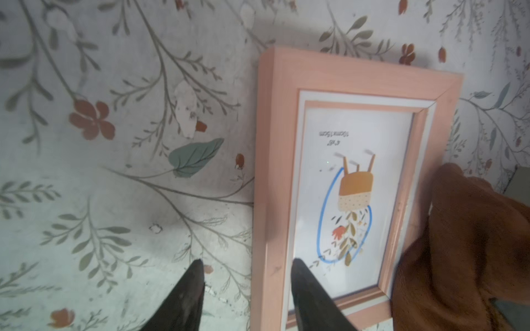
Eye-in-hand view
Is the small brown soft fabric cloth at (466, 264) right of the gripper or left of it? right
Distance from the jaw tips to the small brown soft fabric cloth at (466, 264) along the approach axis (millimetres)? 15
